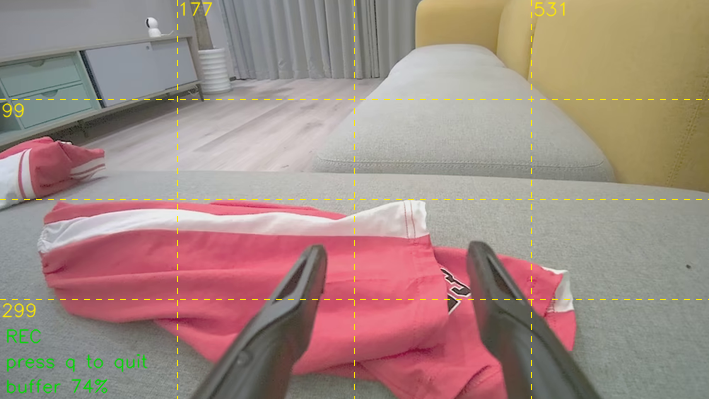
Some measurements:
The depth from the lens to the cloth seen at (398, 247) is twenty-five centimetres.
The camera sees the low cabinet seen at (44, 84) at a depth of one hundred ninety-two centimetres.
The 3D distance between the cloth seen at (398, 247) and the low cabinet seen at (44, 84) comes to two hundred thirty-nine centimetres.
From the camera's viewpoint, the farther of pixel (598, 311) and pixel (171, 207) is pixel (171, 207).
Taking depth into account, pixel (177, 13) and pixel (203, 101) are eighty-two centimetres apart.
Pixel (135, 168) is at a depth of one hundred seventy-one centimetres.
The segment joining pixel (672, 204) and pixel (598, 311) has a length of twenty-three centimetres.
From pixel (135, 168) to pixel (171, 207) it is one hundred sixty-eight centimetres.
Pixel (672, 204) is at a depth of thirty-three centimetres.
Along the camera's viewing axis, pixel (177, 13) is three hundred twenty centimetres out.
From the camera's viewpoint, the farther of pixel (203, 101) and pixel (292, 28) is pixel (292, 28).
